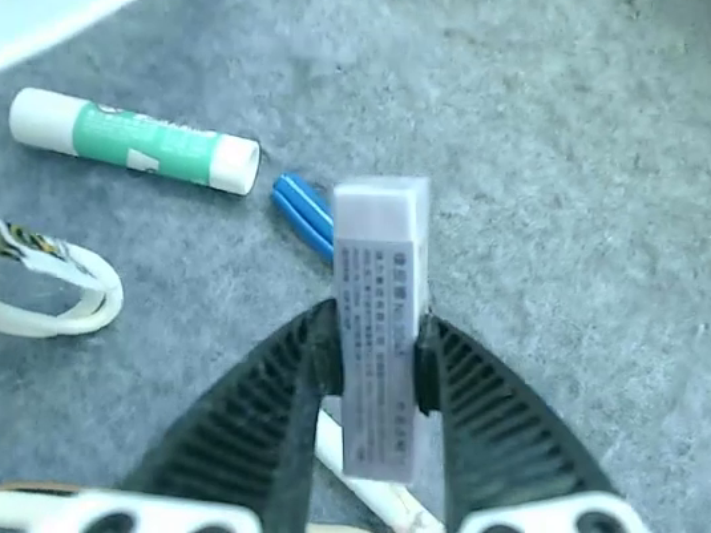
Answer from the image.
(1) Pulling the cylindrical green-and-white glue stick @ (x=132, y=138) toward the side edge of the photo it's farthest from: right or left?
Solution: Right
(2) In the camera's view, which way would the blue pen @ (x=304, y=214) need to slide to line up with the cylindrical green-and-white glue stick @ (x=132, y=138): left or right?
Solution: Left
